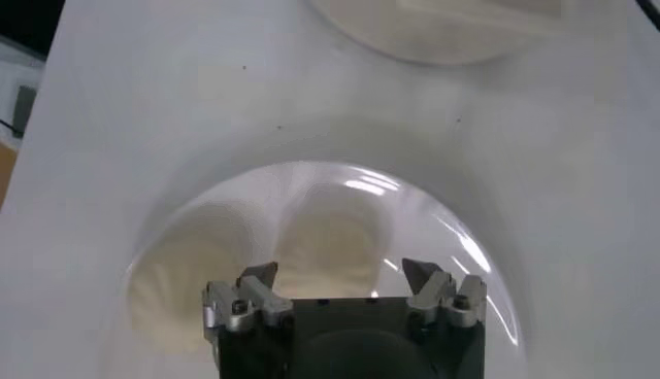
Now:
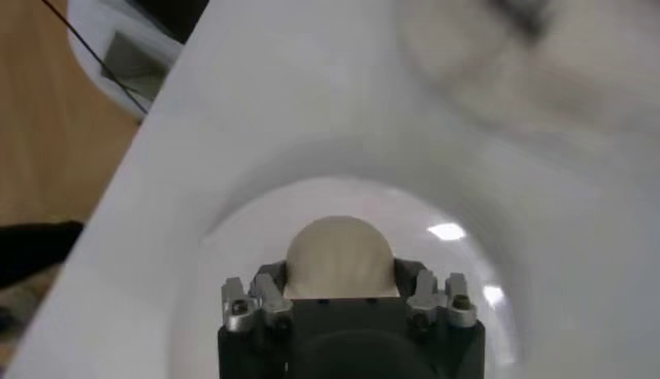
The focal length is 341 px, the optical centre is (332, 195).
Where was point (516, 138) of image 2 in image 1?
[455, 76]
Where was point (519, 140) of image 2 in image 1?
[459, 78]
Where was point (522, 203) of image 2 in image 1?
[481, 146]
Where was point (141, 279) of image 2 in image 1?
[59, 352]
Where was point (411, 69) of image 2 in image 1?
[320, 28]
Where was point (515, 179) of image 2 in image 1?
[466, 122]
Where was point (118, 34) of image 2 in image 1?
[21, 89]
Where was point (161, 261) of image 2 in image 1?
[79, 323]
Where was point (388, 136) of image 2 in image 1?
[312, 109]
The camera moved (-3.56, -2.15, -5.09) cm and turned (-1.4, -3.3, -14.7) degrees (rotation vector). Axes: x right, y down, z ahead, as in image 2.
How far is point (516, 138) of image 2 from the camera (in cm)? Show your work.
Same point in image 1: (455, 76)
Lens distortion: small
Corrected for the turn = (455, 76) rotated by (1.4, 3.3, 14.7) degrees = (507, 102)
Disparity in y = 102 - 138 = -36 px
Pixels from centre = 102 - 195 = -93 px
Depth = (focal length · move down - pixels from centre · move ahead) / disparity = (341 · (-2.15) - (-93) · (-5.09)) / (-36) = (-733.15 - 473.37) / (-36) = -1206.52 / (-36) = 33.5 cm
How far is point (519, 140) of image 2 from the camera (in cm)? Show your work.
Same point in image 1: (459, 78)
Lens distortion: small
Corrected for the turn = (459, 78) rotated by (1.4, 3.3, 14.7) degrees = (511, 105)
Disparity in y = 105 - 140 = -35 px
Pixels from centre = 105 - 195 = -90 px
Depth = (focal length · move down - pixels from centre · move ahead) / disparity = (341 · (-2.15) - (-90) · (-5.09)) / (-35) = (-733.15 - 458.1) / (-35) = -1191.25 / (-35) = 34.0 cm
